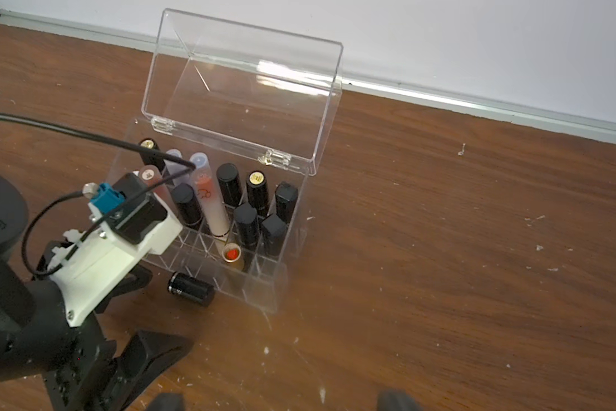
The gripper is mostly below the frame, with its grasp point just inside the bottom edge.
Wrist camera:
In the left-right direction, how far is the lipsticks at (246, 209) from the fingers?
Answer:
2 centimeters to the left
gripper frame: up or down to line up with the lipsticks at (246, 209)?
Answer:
down
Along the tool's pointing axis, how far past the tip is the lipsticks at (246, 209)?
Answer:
about 24 centimeters
